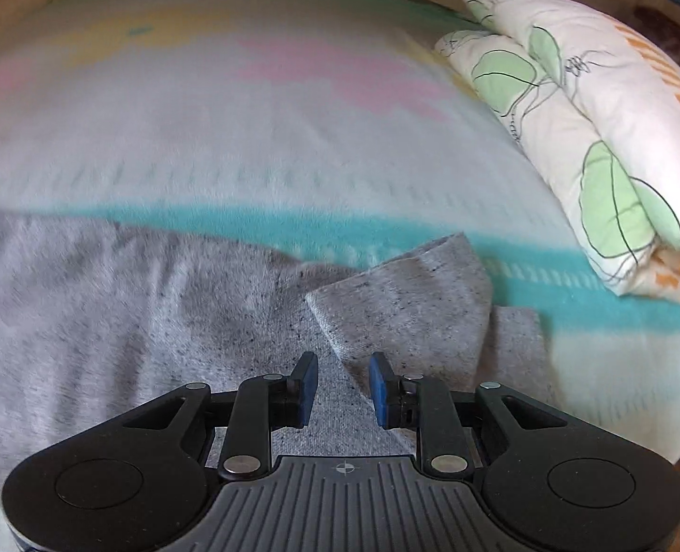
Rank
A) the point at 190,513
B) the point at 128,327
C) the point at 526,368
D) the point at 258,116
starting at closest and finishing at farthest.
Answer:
the point at 190,513 → the point at 128,327 → the point at 526,368 → the point at 258,116

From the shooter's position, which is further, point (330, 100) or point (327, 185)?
point (330, 100)

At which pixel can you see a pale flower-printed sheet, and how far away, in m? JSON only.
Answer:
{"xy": [263, 121], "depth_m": 0.315}

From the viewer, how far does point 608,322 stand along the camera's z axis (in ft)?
0.971

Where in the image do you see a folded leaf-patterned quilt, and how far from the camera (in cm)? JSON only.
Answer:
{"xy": [602, 121], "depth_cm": 29.3}

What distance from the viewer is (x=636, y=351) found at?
0.290 meters

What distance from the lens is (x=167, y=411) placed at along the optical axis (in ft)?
0.253

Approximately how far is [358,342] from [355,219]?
12.7cm

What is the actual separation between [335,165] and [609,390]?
1.092 feet

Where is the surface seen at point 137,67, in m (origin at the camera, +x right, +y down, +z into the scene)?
(-0.265, -0.278, 0.349)

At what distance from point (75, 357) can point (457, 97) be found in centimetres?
55.4

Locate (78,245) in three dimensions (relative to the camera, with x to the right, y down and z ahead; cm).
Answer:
(-18.3, -2.3, 19.7)

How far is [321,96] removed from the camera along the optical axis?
1.203 ft

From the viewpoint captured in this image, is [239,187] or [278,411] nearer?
[278,411]

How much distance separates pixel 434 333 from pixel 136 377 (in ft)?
0.537

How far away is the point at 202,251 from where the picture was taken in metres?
0.221

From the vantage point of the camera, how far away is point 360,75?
42.7 centimetres

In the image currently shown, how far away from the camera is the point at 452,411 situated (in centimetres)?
7.7

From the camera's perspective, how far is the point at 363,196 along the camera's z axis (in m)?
0.288
